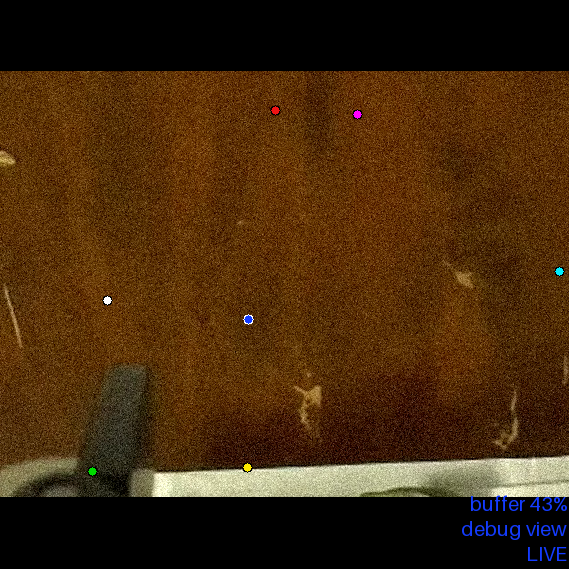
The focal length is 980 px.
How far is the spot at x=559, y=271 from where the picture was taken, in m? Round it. 0.53 meters
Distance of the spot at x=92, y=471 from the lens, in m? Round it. 0.12 meters
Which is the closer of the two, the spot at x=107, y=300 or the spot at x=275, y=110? the spot at x=275, y=110
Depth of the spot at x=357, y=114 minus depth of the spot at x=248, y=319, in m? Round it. -0.08 meters
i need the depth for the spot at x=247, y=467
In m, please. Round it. 0.63 meters
